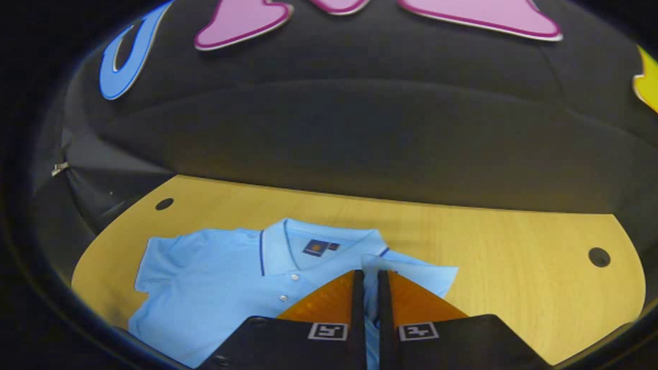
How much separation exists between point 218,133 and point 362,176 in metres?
0.274

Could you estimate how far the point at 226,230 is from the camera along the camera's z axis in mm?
338

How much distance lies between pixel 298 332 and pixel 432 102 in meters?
0.240

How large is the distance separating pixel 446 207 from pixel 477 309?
21.3 centimetres

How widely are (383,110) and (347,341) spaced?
235 mm

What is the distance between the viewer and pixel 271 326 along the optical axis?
0.064 m

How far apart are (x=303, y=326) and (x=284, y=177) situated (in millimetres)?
339

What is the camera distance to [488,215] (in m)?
0.295

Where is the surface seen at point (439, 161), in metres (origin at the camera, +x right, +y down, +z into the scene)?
(0.140, -0.037, 0.251)

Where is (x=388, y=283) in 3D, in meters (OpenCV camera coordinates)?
(0.034, 0.068, 0.114)

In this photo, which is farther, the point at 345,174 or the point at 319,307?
the point at 345,174

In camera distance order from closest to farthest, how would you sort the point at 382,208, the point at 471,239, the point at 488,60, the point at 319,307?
1. the point at 319,307
2. the point at 488,60
3. the point at 471,239
4. the point at 382,208

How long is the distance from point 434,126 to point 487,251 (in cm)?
21.9

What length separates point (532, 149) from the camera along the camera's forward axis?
17.3 centimetres

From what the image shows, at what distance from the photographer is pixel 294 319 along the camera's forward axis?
0.076 metres

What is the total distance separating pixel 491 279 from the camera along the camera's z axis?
191 millimetres

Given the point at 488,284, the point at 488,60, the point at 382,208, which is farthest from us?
the point at 382,208

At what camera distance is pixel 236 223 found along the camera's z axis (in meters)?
0.373

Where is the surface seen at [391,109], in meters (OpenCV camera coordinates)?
(0.065, -0.095, 0.218)

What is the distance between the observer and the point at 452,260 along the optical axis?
240mm

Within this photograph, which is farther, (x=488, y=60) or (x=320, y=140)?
(x=320, y=140)

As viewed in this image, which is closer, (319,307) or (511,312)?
(319,307)

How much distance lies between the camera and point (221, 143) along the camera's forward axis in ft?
1.190
